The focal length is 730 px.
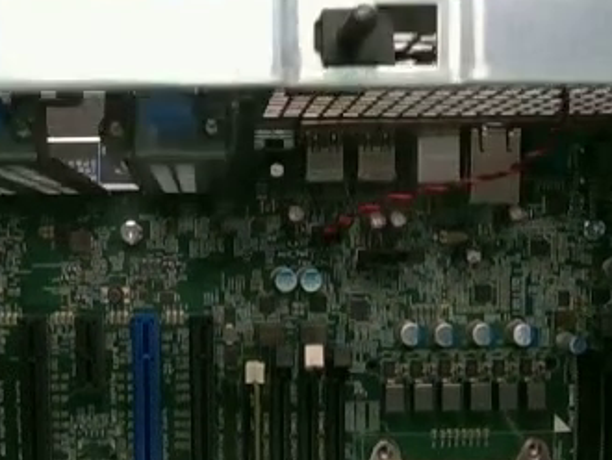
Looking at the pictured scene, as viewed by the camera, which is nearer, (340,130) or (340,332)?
(340,130)

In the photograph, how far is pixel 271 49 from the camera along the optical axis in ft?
0.396

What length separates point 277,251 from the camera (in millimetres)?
272

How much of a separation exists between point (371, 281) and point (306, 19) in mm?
165

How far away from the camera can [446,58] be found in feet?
0.411

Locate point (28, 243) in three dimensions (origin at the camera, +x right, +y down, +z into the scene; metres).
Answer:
(-0.102, 0.005, 0.259)

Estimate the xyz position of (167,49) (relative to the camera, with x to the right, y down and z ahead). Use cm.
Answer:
(-2.2, -2.9, 11.8)

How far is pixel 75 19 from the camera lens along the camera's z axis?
0.380ft

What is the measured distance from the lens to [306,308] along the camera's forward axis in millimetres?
272

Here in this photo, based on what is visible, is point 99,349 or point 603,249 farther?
point 603,249

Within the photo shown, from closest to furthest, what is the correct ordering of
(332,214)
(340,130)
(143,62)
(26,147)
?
(143,62) < (26,147) < (340,130) < (332,214)

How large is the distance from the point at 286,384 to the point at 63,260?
94mm

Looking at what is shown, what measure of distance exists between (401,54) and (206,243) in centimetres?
15.6

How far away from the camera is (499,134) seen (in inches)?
10.00

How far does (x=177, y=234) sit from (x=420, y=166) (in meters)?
0.089

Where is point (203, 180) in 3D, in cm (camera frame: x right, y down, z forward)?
(-3.1, -1.5, 21.9)

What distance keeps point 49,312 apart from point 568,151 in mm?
200

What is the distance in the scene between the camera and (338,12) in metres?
0.122

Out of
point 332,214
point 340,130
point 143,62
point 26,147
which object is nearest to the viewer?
point 143,62

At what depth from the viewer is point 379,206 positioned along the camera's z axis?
27.2 cm

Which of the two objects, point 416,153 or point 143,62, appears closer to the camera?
point 143,62

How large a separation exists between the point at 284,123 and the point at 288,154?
0.088 ft

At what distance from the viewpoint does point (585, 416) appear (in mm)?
285
